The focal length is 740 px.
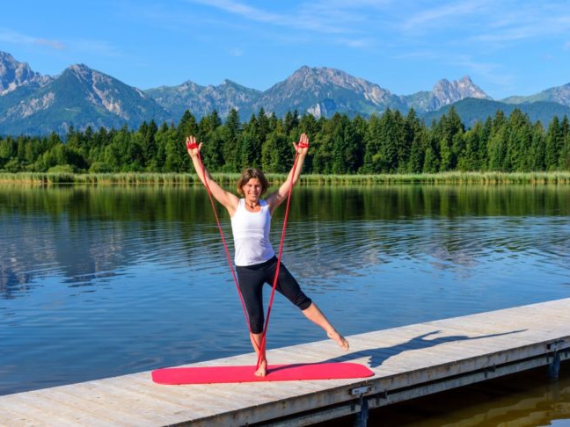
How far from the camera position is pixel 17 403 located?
24.8ft

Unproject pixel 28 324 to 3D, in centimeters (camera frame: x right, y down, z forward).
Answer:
(-470, 204, 1352)

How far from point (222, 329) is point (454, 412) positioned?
4866 millimetres

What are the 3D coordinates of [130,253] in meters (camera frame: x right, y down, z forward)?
(-4.85, 1.26, 23.28)

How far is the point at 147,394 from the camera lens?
793cm

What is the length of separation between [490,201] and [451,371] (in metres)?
46.3

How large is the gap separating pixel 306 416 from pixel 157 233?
22.3 meters

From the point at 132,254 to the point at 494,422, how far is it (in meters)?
15.6

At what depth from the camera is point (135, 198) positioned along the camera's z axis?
59.6 m

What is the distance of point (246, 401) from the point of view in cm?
758

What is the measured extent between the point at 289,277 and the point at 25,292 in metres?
10.3

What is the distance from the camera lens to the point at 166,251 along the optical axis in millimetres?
23699

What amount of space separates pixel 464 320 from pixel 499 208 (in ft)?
115

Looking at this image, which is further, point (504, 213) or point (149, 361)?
point (504, 213)

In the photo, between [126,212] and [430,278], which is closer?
[430,278]

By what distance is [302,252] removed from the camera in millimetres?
23525

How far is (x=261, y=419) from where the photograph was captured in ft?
24.7

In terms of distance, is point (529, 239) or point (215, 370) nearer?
point (215, 370)

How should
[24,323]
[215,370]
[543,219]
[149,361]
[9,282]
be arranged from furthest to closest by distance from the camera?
[543,219] > [9,282] > [24,323] > [149,361] > [215,370]

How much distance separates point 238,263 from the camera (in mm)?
8278

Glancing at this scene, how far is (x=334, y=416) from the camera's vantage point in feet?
27.3

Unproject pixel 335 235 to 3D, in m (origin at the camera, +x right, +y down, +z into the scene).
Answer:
(1.97, 0.84, 29.16)

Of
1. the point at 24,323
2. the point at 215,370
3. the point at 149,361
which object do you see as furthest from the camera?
the point at 24,323
